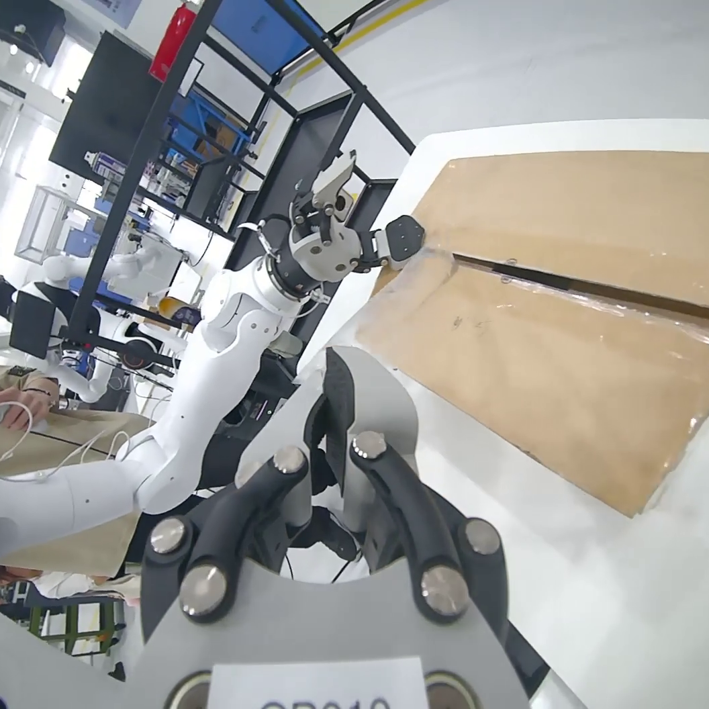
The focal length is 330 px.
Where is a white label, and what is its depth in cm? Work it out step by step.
Location: (374, 683)
Edges: (211, 683), (423, 683)
Span in the image = 423 − 211 = 212 px
Physical span ≈ 3.2 cm
Distance from the camera = focal length × physical span ÷ span in the image = 330 × 3.2 ÷ 212 = 5.0 cm
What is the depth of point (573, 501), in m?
0.33
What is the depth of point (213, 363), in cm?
41.4
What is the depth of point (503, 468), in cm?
39.3
